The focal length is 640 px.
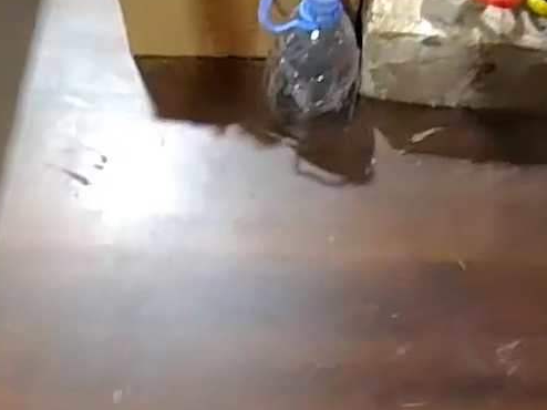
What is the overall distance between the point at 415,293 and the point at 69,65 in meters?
0.432

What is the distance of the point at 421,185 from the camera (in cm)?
64.1

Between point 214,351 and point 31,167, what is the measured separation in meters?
0.254

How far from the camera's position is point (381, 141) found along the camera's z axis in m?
0.674

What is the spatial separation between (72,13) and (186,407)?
1.497 ft

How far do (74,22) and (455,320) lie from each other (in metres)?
0.515

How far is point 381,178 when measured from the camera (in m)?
0.644

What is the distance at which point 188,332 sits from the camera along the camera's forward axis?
57.4 cm

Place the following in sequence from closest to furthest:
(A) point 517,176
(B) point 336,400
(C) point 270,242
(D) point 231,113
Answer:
(B) point 336,400, (C) point 270,242, (A) point 517,176, (D) point 231,113

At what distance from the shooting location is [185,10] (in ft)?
2.173

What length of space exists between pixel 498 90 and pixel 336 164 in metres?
0.186

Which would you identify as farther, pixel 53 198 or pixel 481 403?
pixel 53 198

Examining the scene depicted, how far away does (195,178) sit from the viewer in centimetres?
64.8

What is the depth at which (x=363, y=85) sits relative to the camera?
67.6 cm

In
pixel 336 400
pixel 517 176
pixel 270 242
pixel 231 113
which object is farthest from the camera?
pixel 231 113

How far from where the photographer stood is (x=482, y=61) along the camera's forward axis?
2.125 ft

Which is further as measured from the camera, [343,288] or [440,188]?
[440,188]

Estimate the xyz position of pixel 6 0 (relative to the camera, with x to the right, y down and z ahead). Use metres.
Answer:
(-0.116, -0.087, 0.289)

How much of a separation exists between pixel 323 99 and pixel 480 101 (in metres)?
0.171

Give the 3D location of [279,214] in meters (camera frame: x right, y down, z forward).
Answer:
(0.006, 0.011, 0.621)

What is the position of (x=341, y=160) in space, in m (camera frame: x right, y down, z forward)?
(0.068, -0.042, 0.654)

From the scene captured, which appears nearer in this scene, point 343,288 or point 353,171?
point 343,288

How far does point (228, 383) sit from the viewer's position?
1.819 ft
